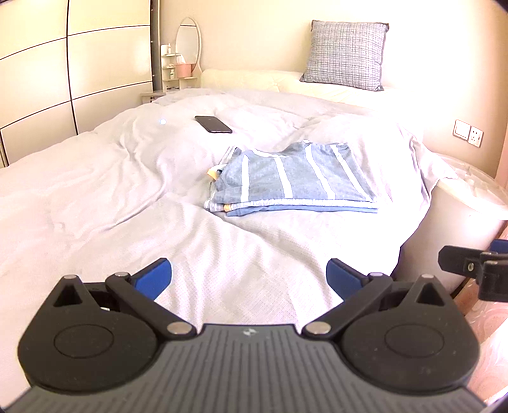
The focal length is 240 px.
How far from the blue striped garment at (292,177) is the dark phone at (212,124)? approx. 38.1 cm
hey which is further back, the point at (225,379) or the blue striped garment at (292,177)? the blue striped garment at (292,177)
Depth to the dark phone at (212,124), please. approx. 72.0 cm
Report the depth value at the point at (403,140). approx. 72.1 cm
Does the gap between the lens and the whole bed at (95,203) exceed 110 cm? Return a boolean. false
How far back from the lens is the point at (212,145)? approx. 62.5 cm
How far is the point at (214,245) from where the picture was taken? approx. 34.1 cm
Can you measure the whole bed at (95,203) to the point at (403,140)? approx. 99.0 cm
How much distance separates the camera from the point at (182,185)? approx. 54.5 cm
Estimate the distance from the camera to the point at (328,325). approx. 6.1 cm
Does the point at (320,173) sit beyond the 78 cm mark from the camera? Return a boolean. false
